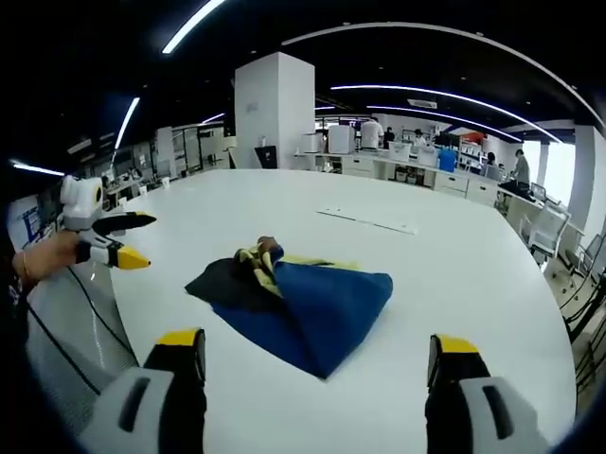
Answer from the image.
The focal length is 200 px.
The real-world distance between the point at (284, 115) and the point at (452, 123) is approximately 561 cm.
The real-world distance between the point at (415, 290) and the point at (464, 117) is approximately 712 cm.
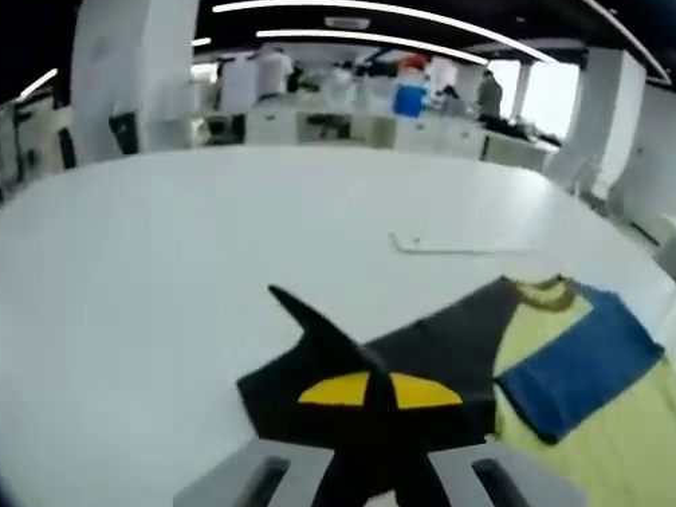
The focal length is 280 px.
The real-world distance between the point at (262, 177) and the point at (401, 44) is approximately 647 cm.
The real-world distance between the point at (523, 148) and the point at (311, 196) is approximately 296 cm.
